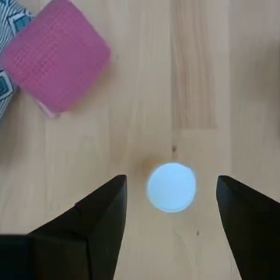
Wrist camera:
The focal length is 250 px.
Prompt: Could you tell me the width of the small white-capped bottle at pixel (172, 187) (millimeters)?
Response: 26

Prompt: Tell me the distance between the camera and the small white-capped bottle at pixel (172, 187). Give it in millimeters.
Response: 128

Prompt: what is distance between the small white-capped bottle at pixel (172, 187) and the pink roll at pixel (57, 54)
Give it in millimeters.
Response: 96

